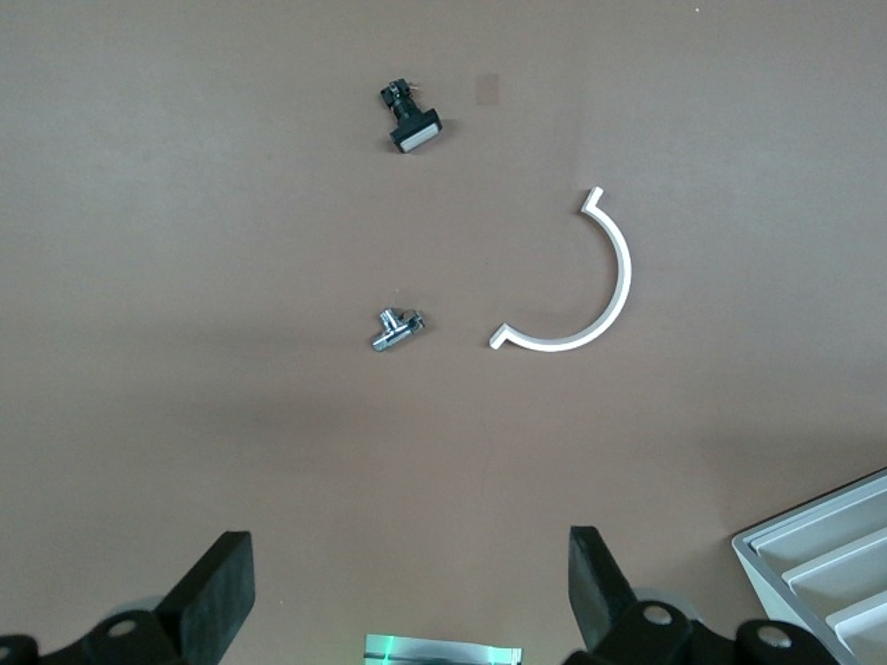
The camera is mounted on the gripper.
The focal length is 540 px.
Sideways distance, fingertips to the metal pipe fitting at x=398, y=327?
Probably 42 mm left.
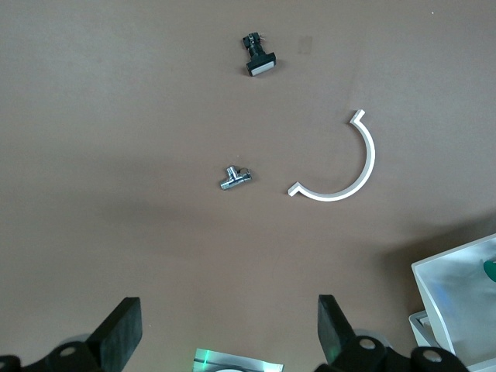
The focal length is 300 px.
Sideways distance, fingertips to the white curved strip at x=370, y=156?
Probably 222 mm right.
